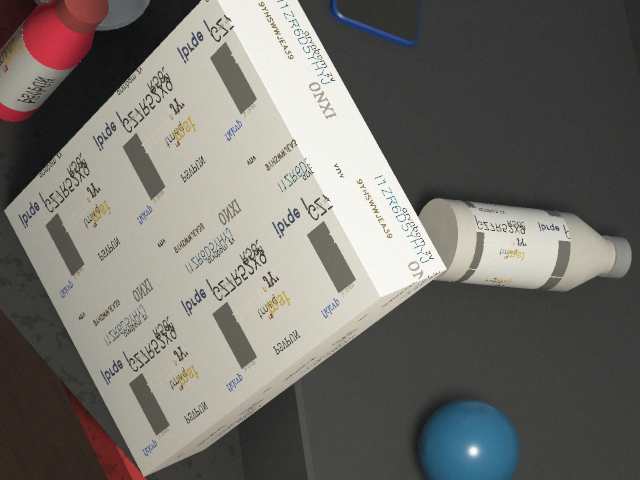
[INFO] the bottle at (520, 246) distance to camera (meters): 1.6
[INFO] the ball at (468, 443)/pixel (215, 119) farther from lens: ball at (468, 443)
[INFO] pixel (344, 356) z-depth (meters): 1.6
